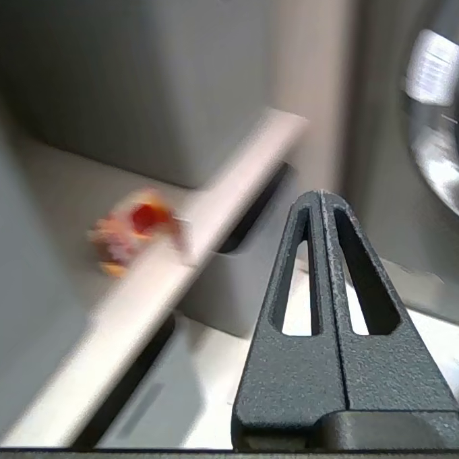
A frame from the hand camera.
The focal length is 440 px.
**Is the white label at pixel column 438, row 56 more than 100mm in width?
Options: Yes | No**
No

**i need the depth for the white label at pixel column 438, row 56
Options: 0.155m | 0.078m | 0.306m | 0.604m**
0.604m

